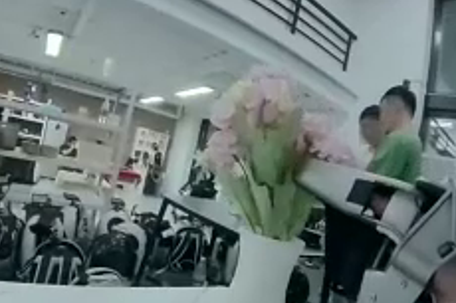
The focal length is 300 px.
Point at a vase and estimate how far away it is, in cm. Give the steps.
Position in the image: (266, 262)
Endpoints: (231, 282), (284, 293)
Size in pixels = √((284 - 231)² + (293 - 282)²) = 54 px
True size ≈ 4.9 cm
Depth = focal length · true size / size in pixels = 300 · 4.9 / 54 = 27.2 cm
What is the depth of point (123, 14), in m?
2.871
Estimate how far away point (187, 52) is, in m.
3.676
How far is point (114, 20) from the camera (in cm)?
310.1
